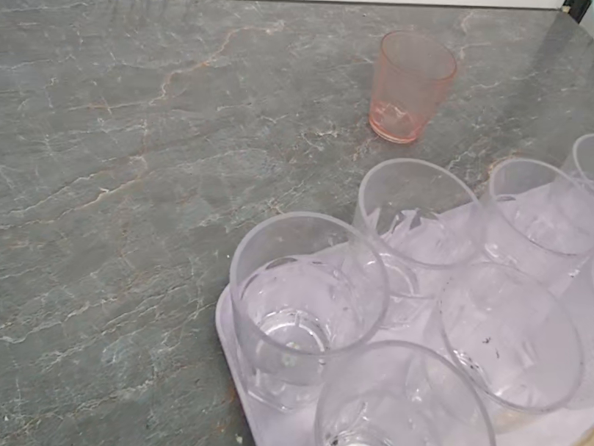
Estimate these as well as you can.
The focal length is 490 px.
How much distance separates the camera from the spot at x=67, y=81 (cm)?
46.0

From where this photo was taken, how far away is the spot at x=363, y=56 (cm)?
56.3

How far does the spot at x=131, y=404 lie from the point of view of this shot (cm)?
30.3

The spot at x=71, y=217 and the spot at x=520, y=122: which one is nearer to the camera?
spot at x=71, y=217

How far does the spot at x=263, y=0 lie from the point of view of this shot (cm)?
59.9

